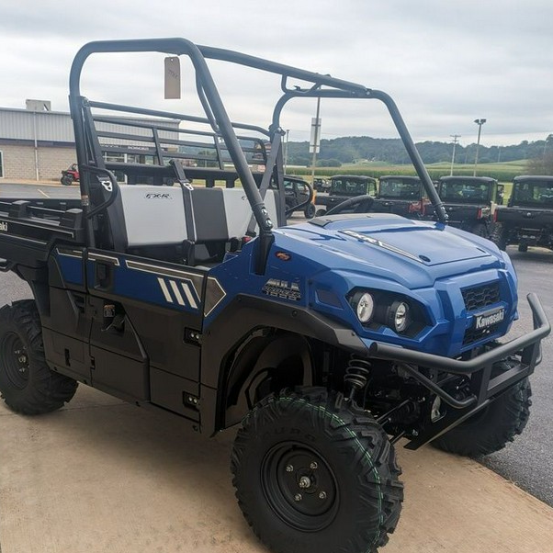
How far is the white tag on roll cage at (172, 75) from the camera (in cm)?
284.8
